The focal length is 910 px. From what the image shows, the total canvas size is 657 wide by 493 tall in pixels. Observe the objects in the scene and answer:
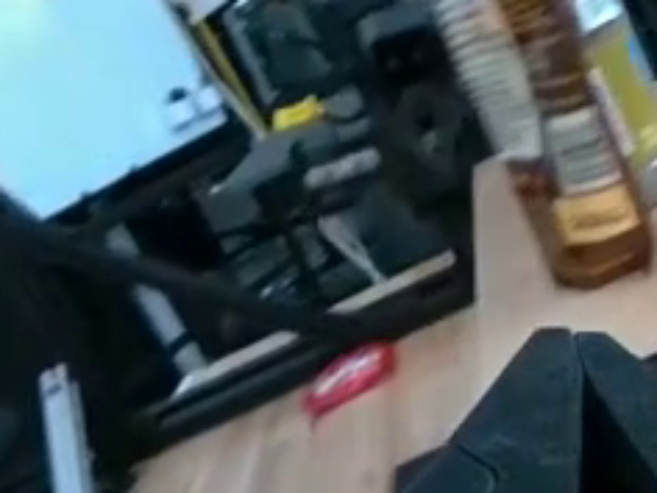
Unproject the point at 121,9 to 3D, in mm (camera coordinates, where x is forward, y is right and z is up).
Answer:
(3191, -681, 806)

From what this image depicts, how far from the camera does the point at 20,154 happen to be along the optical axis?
9.165 ft

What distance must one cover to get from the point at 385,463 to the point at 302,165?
0.665ft

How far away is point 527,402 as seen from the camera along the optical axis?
82 millimetres

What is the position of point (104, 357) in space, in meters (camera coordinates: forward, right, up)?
(0.843, -0.190, -0.097)

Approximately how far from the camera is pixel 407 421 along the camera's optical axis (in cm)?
62.4

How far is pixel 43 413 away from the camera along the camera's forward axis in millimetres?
822

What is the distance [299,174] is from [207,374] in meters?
0.395

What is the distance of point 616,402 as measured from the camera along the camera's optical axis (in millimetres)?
81

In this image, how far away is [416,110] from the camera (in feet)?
1.922

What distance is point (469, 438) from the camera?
0.247 feet

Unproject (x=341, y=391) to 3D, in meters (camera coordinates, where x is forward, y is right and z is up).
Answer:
(0.726, 0.014, -0.114)

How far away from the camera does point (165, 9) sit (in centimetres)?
331.7

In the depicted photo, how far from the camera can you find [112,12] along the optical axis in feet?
10.369
